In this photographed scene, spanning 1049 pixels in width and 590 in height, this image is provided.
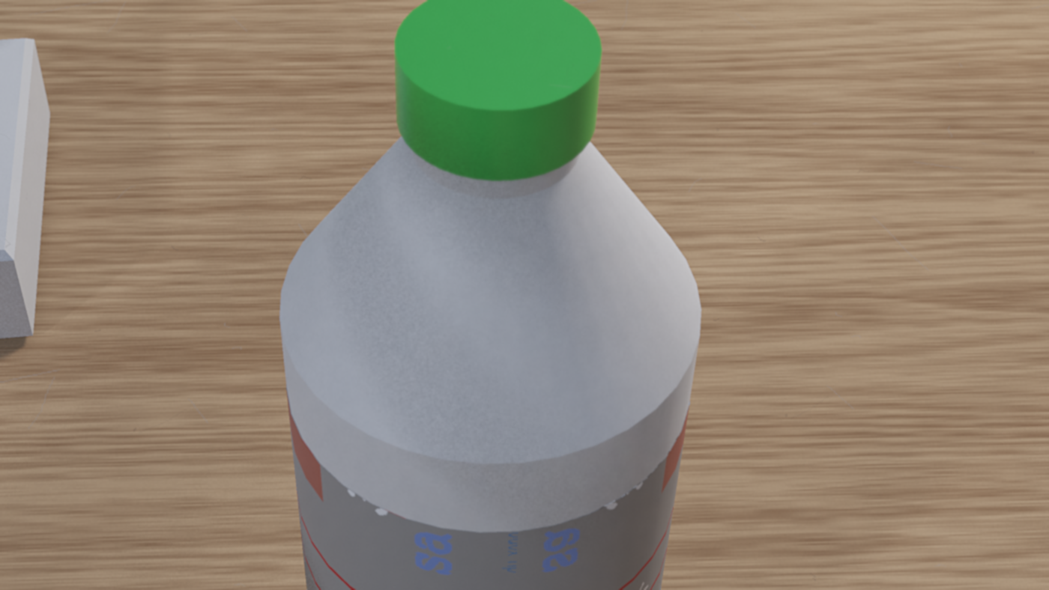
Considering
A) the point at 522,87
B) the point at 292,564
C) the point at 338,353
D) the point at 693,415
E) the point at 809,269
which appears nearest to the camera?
the point at 522,87

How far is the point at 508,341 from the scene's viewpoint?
251mm

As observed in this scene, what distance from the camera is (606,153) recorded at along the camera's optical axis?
493 millimetres

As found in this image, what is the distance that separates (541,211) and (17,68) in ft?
0.86

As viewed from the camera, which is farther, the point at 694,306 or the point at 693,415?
the point at 693,415

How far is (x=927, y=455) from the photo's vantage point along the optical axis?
0.41 metres

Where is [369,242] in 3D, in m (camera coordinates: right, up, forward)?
(-0.024, 0.008, 0.257)

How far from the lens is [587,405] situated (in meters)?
0.26

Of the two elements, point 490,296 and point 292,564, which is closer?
point 490,296

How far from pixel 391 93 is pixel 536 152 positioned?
277 mm

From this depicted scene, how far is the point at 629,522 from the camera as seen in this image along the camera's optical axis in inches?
11.05

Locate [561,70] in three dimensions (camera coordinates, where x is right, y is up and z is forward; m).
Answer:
(0.005, 0.032, 0.239)

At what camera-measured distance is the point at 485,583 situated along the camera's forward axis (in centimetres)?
27.7

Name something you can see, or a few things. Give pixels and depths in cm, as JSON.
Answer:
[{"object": "bottle", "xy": [489, 331], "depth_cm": 25.0}]

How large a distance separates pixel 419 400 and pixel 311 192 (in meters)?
0.23

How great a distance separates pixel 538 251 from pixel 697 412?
7.18 inches

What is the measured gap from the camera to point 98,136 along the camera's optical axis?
0.49 m

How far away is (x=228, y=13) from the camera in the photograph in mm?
535
